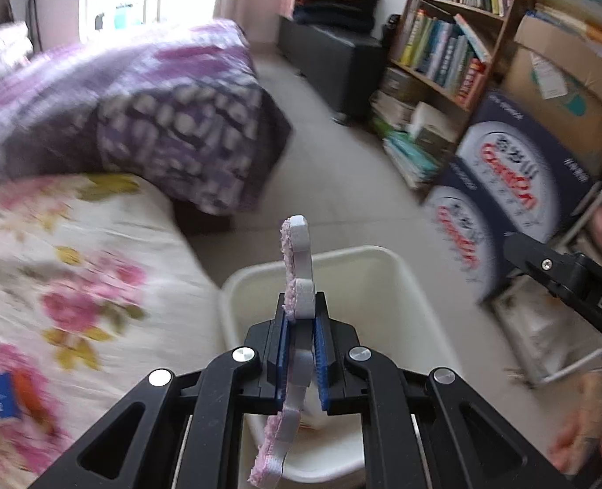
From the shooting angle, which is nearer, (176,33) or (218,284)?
(218,284)

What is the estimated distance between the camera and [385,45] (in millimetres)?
828

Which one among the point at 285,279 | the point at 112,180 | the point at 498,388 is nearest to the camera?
the point at 285,279

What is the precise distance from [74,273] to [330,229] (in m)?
0.596

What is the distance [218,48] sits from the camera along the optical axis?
0.561m

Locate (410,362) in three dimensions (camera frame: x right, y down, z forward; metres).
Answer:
(0.146, 0.159, 0.317)

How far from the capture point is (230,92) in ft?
1.280

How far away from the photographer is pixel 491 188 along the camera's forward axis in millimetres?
561

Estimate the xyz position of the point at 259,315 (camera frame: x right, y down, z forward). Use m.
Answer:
(-0.048, 0.083, 0.304)

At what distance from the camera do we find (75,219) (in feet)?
0.899

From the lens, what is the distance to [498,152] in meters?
0.516

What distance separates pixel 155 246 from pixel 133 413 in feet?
0.955

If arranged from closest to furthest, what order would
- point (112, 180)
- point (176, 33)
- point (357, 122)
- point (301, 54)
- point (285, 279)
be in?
point (285, 279) < point (112, 180) < point (176, 33) < point (357, 122) < point (301, 54)

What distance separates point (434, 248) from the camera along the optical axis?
0.739 metres

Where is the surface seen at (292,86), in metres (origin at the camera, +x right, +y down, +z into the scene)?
(-0.051, -0.901, 1.362)

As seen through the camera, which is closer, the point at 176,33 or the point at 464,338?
the point at 464,338

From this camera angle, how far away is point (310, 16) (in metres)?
1.154

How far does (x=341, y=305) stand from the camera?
0.377 metres

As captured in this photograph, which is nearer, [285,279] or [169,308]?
[169,308]

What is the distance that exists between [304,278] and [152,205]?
0.336 m

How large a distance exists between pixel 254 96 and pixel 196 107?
10.6 cm

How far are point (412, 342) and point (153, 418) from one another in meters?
0.332

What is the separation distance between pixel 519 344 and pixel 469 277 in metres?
0.254
